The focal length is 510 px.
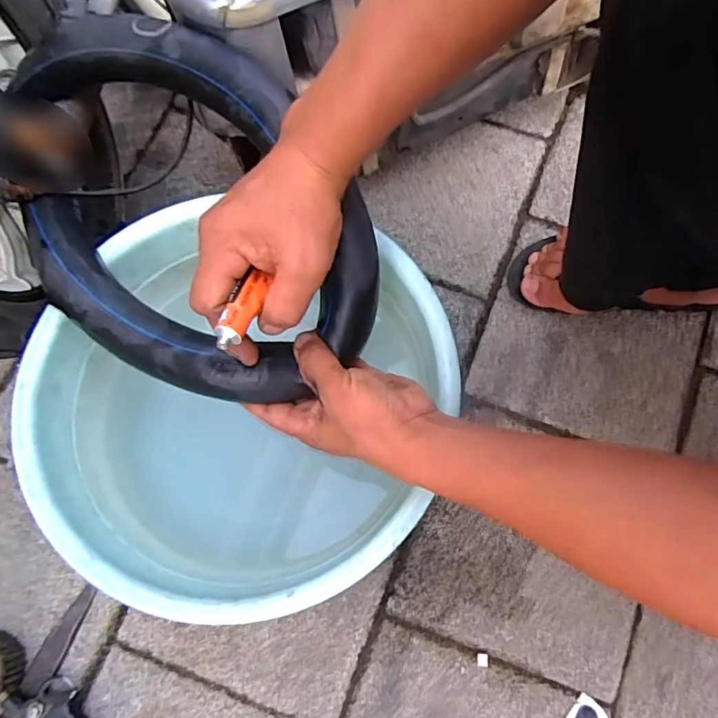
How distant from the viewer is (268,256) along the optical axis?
0.349 m

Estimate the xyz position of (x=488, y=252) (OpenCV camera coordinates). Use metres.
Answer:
(0.165, -0.133, 0.650)

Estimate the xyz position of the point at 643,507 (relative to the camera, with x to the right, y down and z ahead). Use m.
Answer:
(0.158, 0.082, 0.272)

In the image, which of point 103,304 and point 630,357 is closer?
point 103,304

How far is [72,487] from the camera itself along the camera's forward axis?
0.454 metres

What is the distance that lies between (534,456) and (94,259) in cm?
40.2

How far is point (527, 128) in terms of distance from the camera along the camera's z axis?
705mm

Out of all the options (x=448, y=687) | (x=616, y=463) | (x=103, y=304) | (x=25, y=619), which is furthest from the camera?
(x=25, y=619)

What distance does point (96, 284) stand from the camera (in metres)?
0.449

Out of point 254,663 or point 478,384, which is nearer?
point 254,663

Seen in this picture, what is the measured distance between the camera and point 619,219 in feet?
1.307

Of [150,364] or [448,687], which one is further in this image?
[448,687]

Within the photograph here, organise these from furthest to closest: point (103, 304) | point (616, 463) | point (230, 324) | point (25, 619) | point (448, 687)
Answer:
point (25, 619) → point (448, 687) → point (103, 304) → point (230, 324) → point (616, 463)

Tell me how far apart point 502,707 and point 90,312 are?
52.6 cm

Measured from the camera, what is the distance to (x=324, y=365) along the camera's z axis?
38.4cm

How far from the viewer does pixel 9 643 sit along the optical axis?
1.680 ft

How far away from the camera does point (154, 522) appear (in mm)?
493

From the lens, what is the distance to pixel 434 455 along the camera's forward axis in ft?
1.160

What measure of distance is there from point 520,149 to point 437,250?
0.185 m

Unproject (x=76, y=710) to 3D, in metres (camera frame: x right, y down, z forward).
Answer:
(-0.275, 0.344, 0.497)

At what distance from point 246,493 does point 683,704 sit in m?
0.474

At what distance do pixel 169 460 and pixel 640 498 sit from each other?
1.416 ft

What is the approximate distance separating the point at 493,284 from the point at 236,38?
1.208ft
